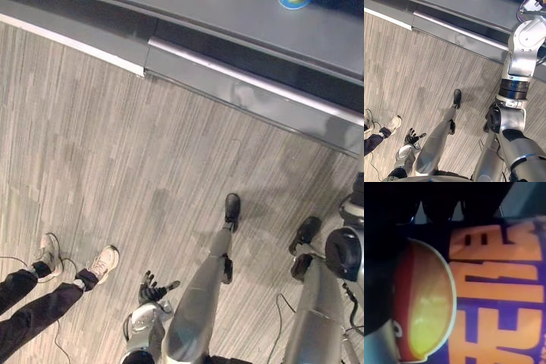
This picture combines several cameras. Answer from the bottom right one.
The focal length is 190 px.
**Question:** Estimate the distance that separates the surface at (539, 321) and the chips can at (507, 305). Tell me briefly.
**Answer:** As the crow flies, the surface at (539, 321) to the chips can at (507, 305) is 1.3 centimetres.

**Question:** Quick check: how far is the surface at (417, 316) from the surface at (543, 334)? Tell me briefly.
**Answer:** The distance from the surface at (417, 316) to the surface at (543, 334) is 4.7 centimetres.

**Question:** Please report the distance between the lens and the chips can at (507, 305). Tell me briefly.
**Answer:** The camera sees the chips can at (507, 305) at a depth of 7.5 centimetres.

